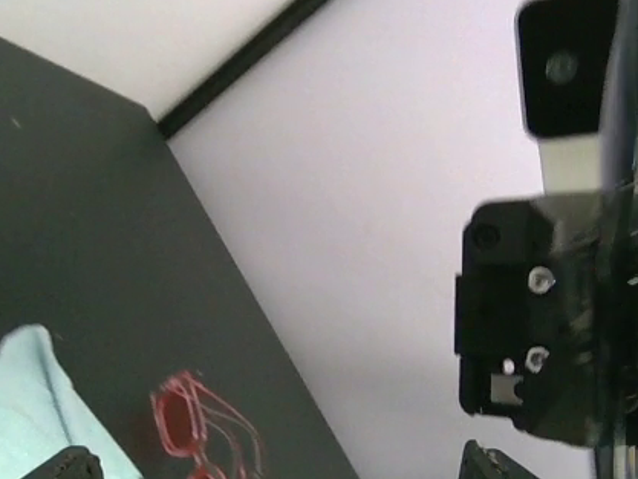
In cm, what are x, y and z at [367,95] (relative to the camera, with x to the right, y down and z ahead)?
(6.7, -20.0, 85.9)

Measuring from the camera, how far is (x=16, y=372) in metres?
0.39

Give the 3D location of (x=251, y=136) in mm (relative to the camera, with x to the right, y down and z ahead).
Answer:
(-103, -154, 917)

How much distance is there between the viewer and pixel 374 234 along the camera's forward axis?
32.88 inches

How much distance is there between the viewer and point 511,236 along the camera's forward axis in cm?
18.2

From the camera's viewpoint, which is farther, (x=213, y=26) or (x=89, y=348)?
(x=213, y=26)

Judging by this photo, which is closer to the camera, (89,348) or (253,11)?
(89,348)

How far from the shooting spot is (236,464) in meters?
0.54

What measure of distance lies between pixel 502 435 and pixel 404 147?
1.290ft

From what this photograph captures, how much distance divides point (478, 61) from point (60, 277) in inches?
23.28

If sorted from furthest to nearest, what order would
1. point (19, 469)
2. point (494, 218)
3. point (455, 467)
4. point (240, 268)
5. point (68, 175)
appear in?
point (240, 268) → point (455, 467) → point (68, 175) → point (19, 469) → point (494, 218)

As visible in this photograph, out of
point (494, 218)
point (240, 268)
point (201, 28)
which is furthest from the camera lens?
point (240, 268)

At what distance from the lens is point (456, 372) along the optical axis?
30.65 inches

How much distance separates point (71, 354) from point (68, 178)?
223 mm

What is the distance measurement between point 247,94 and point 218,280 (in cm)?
32.8

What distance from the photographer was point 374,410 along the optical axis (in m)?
0.81

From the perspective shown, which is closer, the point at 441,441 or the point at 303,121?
the point at 441,441

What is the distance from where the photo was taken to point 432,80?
82.9 cm

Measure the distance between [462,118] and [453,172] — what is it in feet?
0.23

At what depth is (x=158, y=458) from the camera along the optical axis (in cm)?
45.8

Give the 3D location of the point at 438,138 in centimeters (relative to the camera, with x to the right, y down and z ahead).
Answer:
(15.7, -13.3, 81.8)

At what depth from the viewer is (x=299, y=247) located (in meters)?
0.87

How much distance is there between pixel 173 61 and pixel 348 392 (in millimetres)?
526
